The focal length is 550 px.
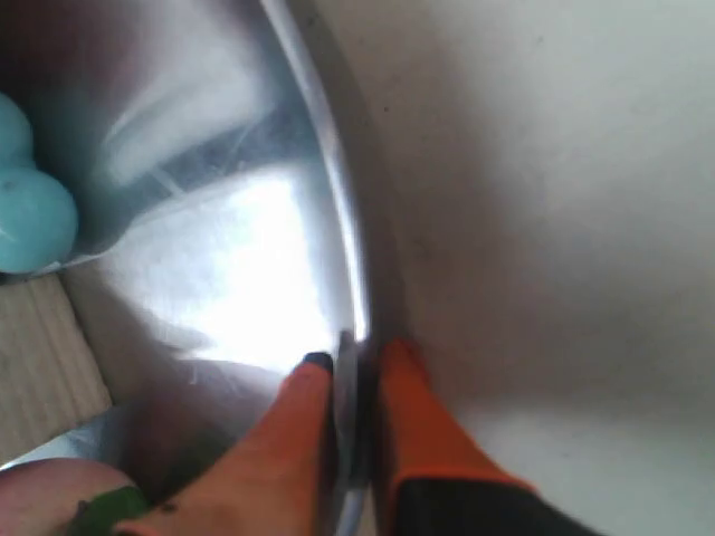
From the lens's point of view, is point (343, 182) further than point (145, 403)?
No

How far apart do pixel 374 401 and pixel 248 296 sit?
0.132ft

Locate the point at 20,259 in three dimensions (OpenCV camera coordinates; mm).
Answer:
(-81, 3, 134)

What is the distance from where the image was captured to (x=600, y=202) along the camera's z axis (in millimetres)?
93

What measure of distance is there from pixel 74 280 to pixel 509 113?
13.2cm

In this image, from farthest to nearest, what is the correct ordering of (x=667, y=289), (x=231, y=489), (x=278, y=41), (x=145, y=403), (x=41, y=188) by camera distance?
(x=145, y=403) → (x=41, y=188) → (x=278, y=41) → (x=667, y=289) → (x=231, y=489)

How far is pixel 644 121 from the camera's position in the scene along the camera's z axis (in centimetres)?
8.7

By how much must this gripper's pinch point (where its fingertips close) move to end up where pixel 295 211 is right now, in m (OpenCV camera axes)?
(-0.013, -0.039, 0.001)

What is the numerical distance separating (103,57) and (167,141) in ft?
0.085

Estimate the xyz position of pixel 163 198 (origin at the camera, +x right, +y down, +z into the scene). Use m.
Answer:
(-0.048, -0.012, 0.139)

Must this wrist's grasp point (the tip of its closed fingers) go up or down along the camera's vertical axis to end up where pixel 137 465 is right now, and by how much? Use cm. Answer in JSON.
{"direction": "down", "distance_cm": 3.5}

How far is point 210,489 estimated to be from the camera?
2.66 inches

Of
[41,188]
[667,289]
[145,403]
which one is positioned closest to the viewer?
[667,289]

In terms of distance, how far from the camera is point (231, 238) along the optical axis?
0.132 metres

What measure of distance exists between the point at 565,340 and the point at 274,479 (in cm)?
5.9

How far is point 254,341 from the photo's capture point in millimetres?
135

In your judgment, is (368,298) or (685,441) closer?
(685,441)

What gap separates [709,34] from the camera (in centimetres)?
8.1

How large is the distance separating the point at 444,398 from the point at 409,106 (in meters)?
0.060

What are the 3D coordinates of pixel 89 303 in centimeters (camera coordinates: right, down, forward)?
(-7.8, 1.7, 16.2)

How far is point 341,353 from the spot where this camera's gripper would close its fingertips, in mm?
9

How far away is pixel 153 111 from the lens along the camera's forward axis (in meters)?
0.132

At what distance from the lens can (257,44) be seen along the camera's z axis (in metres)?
0.115

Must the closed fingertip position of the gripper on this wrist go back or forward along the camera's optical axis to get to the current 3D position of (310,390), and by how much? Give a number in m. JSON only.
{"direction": "back", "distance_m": 0.024}

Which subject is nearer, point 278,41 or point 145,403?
point 278,41

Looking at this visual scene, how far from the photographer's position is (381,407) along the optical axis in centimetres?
10.1

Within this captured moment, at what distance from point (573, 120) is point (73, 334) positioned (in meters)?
0.147
